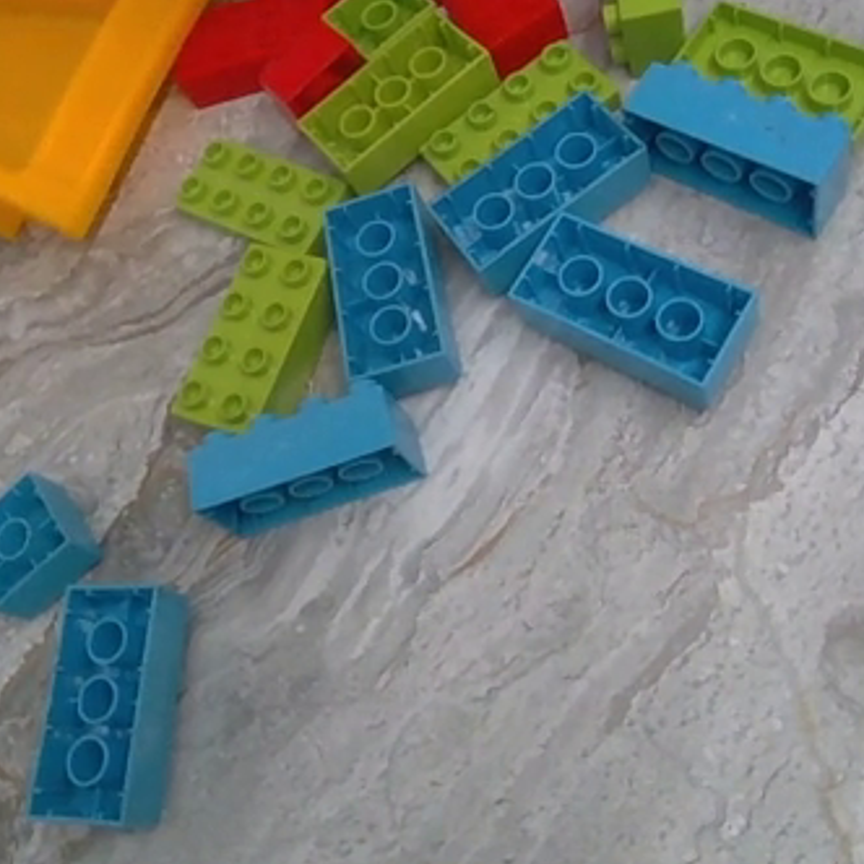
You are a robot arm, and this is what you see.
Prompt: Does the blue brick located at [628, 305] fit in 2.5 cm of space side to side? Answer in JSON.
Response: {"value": false}

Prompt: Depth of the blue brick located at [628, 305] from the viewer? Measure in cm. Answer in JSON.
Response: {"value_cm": 30.0}

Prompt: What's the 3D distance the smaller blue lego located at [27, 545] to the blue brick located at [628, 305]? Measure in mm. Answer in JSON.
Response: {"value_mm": 199}

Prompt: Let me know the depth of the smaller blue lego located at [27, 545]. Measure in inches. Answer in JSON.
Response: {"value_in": 12.5}

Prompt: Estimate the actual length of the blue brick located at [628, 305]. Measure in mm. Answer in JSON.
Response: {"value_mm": 66}

